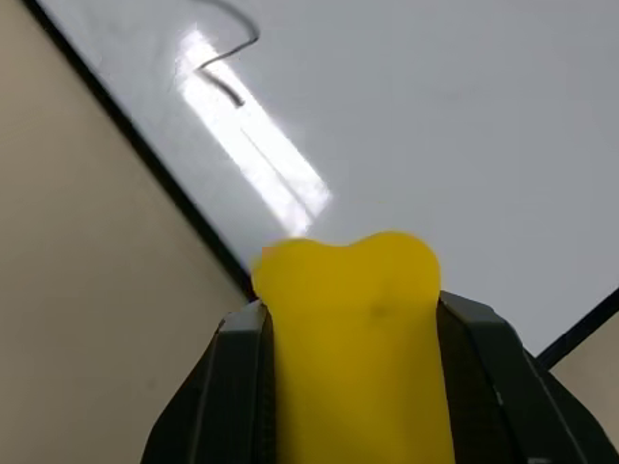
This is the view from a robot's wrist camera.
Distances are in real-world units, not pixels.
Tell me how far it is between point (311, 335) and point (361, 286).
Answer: 13 millimeters.
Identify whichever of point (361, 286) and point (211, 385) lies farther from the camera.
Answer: Point (361, 286).
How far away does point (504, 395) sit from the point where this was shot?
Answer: 65 millimeters.
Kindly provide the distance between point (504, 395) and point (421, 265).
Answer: 36 millimeters.
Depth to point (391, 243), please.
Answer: 101 millimeters.
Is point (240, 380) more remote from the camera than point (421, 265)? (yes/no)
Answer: No.
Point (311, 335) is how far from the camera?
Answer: 91 millimeters.
